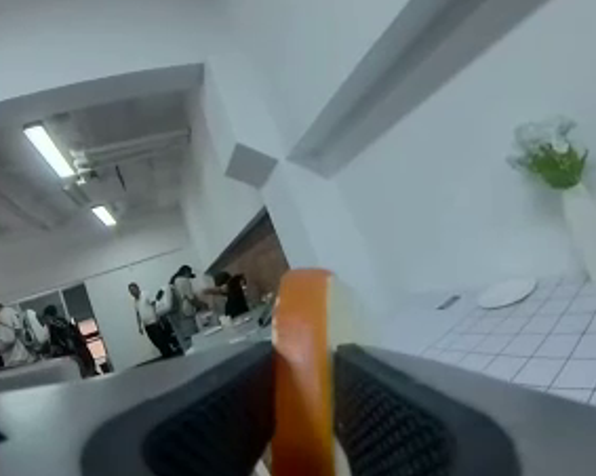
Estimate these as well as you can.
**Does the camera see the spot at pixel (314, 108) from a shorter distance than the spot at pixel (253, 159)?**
yep

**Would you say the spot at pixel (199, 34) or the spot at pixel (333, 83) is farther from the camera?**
spot at pixel (199, 34)

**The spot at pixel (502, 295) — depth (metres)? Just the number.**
0.7

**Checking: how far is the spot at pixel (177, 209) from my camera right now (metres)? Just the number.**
6.2

